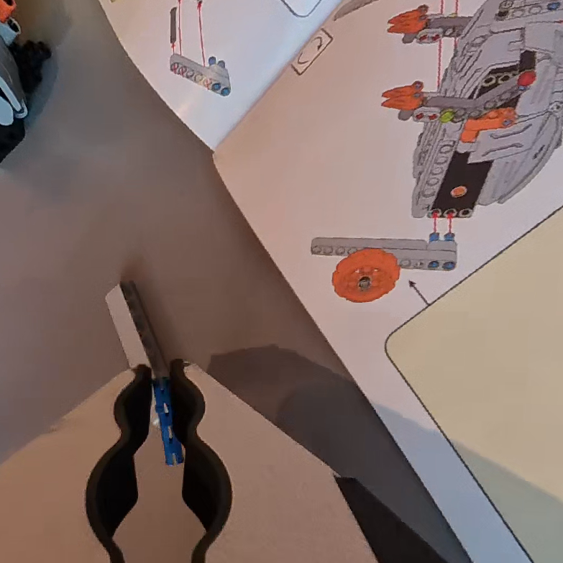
Input: Depth to the open instruction booklet located at (x=520, y=91), please. (in cm) Number only.
Output: 14.5
Input: Range to the thin grey beam located at (x=141, y=323) (cm)? Number only.
Output: 19.0
Input: How distant is the open instruction booklet located at (x=520, y=91) from the thin grey beam located at (x=141, y=323) (cm)? Number only.
Output: 11.5
Input: Which is the more faraway one, the point at (x=272, y=486) or the point at (x=261, y=336)?
Output: point at (x=261, y=336)
